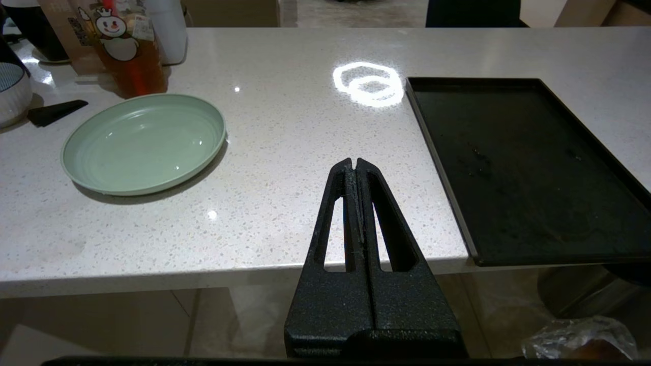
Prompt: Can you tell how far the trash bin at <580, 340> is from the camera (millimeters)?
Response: Depth: 808 mm.

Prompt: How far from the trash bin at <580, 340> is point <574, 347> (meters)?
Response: Straight line: 0.024 m.

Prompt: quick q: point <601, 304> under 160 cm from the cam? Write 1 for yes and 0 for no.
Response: 1

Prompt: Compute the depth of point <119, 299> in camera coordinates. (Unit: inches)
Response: 25.2 in, roughly.

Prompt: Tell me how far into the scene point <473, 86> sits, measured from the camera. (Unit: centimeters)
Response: It's 58.9 cm away.

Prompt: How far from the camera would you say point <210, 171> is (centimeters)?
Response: Looks like 43.3 cm.

